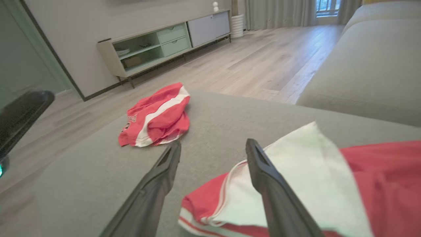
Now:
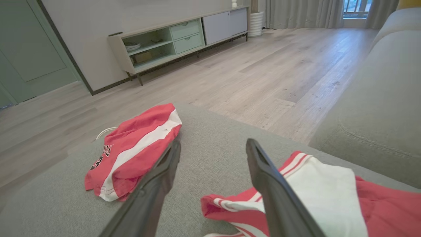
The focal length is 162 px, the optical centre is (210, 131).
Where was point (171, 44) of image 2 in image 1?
[159, 47]
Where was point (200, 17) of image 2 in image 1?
[185, 21]
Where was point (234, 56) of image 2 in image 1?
[220, 56]
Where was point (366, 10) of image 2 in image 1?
[336, 7]
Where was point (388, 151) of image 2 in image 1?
[350, 102]
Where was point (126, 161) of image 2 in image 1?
[154, 117]
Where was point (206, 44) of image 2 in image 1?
[192, 47]
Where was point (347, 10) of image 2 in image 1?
[319, 9]
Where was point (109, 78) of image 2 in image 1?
[100, 83]
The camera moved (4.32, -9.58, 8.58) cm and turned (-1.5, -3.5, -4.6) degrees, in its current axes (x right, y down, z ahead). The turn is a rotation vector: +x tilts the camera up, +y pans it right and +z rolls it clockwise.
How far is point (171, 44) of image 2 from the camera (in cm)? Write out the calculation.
Same point in image 1: (159, 47)
Lens distortion: small
With the camera's turn undone = (159, 47) rotated by (1.5, 3.5, 4.6) degrees = (176, 40)
Disparity in x = 176 - 171 = 5 px, too small to triangulate
Depth by eye ~ 187.8 cm
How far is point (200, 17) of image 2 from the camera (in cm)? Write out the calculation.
Same point in image 1: (185, 21)
Lens distortion: small
With the camera's turn undone = (185, 21) rotated by (1.5, 3.5, 4.6) degrees = (204, 14)
Disparity in x = 204 - 200 = 4 px, too small to triangulate
Depth by eye ~ 193.4 cm
